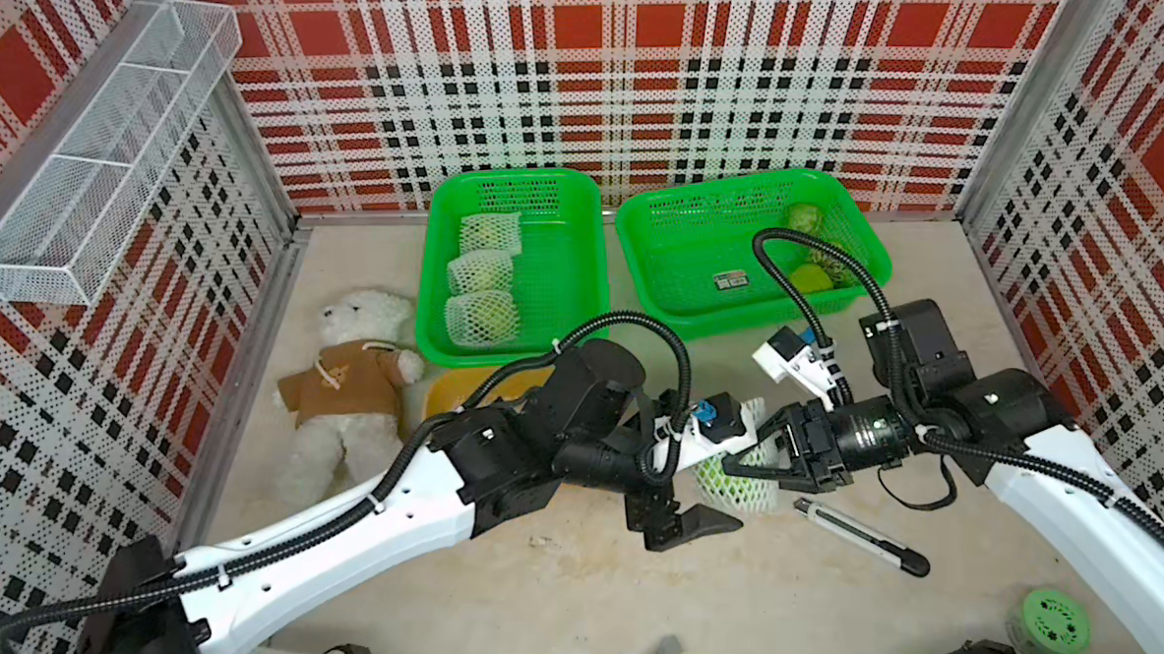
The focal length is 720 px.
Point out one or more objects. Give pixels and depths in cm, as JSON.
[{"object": "black pen tool", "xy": [906, 558], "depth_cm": 85.9}]
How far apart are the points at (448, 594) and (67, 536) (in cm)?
40.6
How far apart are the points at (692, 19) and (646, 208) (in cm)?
28.9
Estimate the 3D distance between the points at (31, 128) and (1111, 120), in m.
1.255
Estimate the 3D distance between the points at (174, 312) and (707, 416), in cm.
76.5
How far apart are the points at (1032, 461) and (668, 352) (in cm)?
26.1
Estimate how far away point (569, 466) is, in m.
0.581
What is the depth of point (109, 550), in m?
0.832
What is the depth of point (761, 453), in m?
0.643
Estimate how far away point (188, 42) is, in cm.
93.2
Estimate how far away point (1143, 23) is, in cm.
88.3
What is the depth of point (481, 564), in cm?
86.7
